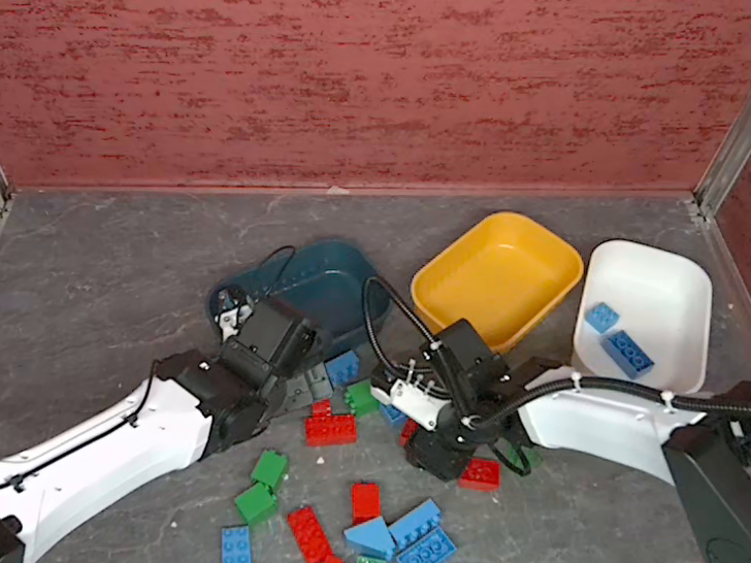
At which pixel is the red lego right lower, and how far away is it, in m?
(484, 475), 0.917 m
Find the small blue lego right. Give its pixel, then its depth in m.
(600, 316), 1.062 m
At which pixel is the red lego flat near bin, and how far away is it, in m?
(325, 427), 0.955 m
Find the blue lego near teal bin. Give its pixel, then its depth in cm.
(344, 369), 100.3 cm
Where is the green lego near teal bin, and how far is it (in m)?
(358, 400), 0.974 m
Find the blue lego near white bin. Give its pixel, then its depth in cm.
(619, 345), 102.9 cm
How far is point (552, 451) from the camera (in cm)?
95.1
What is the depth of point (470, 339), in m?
0.780
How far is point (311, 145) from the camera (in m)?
1.192
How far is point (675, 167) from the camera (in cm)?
123.1
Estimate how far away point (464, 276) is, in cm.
111.8
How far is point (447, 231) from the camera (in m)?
1.204
